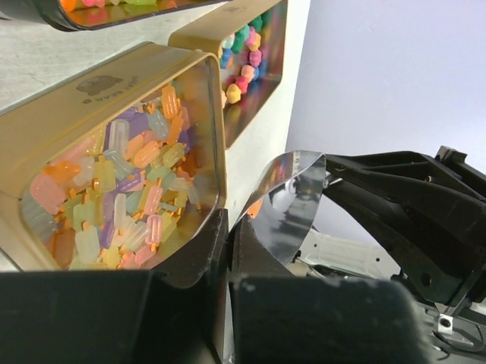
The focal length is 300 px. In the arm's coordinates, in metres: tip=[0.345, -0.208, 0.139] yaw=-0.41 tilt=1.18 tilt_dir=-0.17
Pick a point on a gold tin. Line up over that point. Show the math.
Gold tin: at (39, 129)
Going straight down, the gripper lands at: (70, 167)
Offset right in the image ≈ -0.017 m
Offset up in the image ≈ 0.039 m
Image right, in the arm's axes = (cos(yaw), sin(yaw)) = (cos(-0.41), sin(-0.41)) = (0.917, -0.399)
Image up, in the arm's axes = (-sin(yaw), cos(yaw)) = (0.399, 0.917)
Move = offset right × image right + offset up × image up = -0.017 × (0.917, -0.399) + 0.039 × (0.399, 0.917) = (0.000, 0.043) m
Target = tip + move = (0.345, -0.208) + (0.000, 0.043) = (0.345, -0.165) m
Length of the move = √(0.000² + 0.043²) = 0.043 m
Already lined up (within 0.02 m)? 0.043 ≥ 0.02, so no
